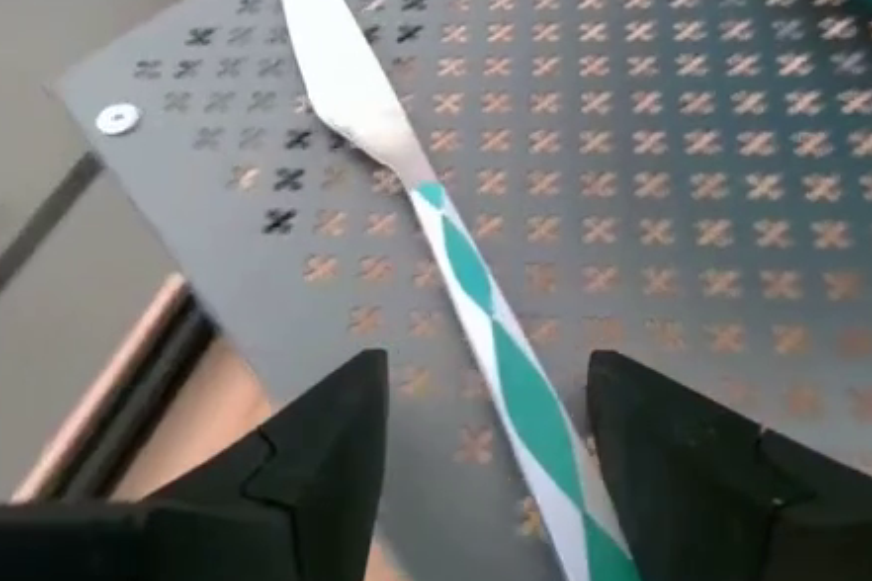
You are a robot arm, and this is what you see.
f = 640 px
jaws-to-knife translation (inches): left: 1, up: 2, forward: 2
